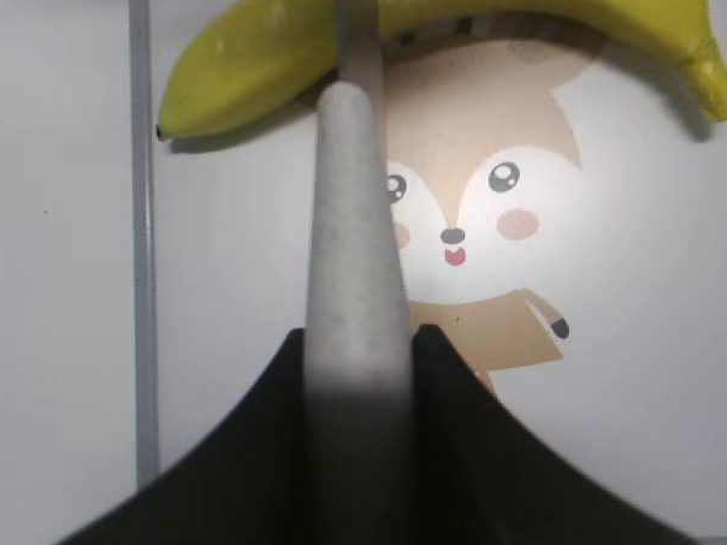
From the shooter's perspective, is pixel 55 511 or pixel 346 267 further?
pixel 55 511

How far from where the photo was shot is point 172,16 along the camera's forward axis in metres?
0.224

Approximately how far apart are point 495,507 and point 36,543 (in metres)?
0.212

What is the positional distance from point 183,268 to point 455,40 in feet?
0.412

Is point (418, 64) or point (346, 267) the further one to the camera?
point (418, 64)

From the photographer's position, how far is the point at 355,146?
0.115 m

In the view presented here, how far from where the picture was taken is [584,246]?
19.1 centimetres

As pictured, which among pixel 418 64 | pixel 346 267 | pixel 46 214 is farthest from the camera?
pixel 46 214

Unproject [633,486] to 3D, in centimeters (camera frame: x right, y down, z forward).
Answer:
(8.2, 6.5, 18.2)

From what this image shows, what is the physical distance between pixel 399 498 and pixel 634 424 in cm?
12.9

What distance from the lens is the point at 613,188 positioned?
0.629 feet

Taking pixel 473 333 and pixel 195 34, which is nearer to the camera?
pixel 473 333

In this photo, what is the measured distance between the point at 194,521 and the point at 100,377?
0.173 m

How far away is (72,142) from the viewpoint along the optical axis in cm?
22.8

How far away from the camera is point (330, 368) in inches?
3.60

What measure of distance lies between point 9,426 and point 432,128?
18.8 centimetres

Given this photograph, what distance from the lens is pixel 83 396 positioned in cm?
21.8

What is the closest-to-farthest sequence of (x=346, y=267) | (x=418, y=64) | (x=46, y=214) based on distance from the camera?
(x=346, y=267) < (x=418, y=64) < (x=46, y=214)

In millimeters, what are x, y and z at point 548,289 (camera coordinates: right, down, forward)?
(60, 5, 192)

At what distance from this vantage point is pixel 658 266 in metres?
0.187

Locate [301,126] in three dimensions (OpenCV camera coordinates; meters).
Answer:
(-0.022, -0.052, 0.210)

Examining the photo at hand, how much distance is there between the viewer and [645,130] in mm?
192

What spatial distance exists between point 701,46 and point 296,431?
165mm
